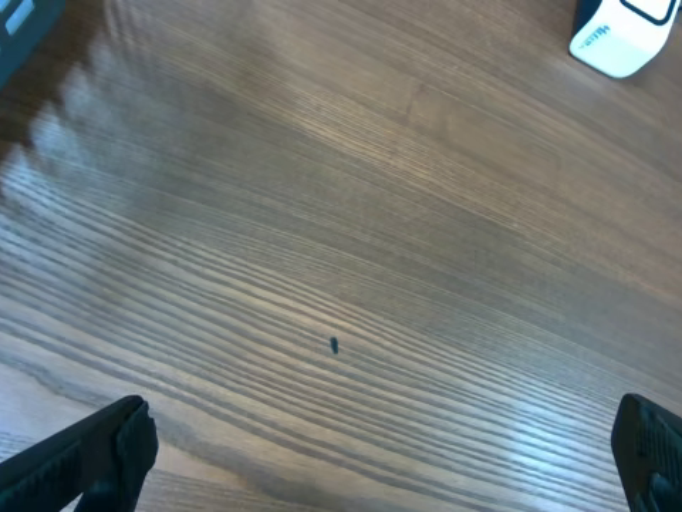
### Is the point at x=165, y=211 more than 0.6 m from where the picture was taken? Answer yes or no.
No

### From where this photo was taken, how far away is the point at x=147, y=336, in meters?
Roughly 0.330 m

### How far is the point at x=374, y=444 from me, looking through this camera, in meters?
Roughly 0.353 m

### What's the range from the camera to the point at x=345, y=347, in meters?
Roughly 0.363 m

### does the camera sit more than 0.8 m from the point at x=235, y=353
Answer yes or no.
No

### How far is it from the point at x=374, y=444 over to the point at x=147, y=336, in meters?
Roughly 0.184 m

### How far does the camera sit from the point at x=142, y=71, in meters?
Roughly 0.365 m

